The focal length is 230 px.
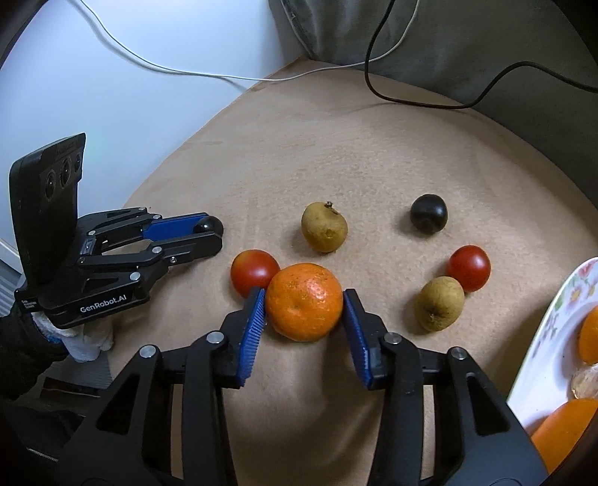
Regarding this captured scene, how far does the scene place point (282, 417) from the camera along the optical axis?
97 mm

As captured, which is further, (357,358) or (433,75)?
(433,75)

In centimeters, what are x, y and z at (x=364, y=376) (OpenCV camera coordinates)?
(2.2, 4.8, 6.6)

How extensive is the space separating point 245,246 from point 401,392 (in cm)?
13.6

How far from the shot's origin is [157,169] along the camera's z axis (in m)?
0.274

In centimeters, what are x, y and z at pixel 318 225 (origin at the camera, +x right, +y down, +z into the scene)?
(0.9, -0.6, 12.6)

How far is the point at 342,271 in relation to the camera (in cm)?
13.1

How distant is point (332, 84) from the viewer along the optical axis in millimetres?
238

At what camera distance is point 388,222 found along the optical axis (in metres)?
0.136

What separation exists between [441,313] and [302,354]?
7.5 centimetres

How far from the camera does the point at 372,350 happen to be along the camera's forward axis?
0.236 feet

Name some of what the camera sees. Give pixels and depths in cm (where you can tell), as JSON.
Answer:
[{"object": "floral plate", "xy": [549, 336]}, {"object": "tan fleece blanket", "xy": [336, 157], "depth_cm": 17.5}, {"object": "tomato", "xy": [252, 270], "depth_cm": 12.4}, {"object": "mandarin", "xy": [303, 301], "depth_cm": 10.1}]

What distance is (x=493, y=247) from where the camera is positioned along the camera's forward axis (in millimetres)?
103

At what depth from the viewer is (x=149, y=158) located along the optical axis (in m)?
0.267

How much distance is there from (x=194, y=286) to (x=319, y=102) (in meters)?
0.221

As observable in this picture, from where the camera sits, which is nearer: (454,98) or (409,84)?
(454,98)
